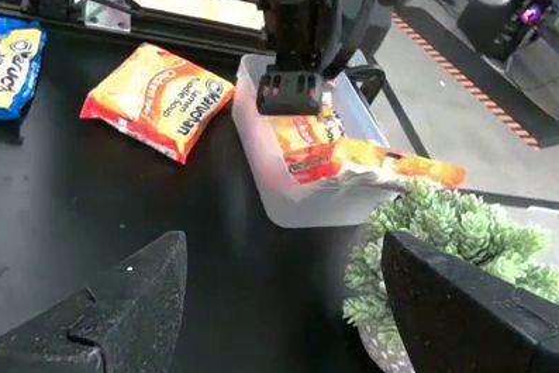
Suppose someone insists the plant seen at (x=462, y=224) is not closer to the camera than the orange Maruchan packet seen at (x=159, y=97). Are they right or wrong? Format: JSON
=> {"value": "wrong"}
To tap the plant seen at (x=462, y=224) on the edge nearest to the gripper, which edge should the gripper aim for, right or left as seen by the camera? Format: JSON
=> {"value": "left"}
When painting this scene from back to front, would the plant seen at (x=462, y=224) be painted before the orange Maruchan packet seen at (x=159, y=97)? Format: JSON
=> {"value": "no"}
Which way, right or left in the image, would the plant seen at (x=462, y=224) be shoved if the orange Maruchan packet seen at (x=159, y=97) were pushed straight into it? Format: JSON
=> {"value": "right"}
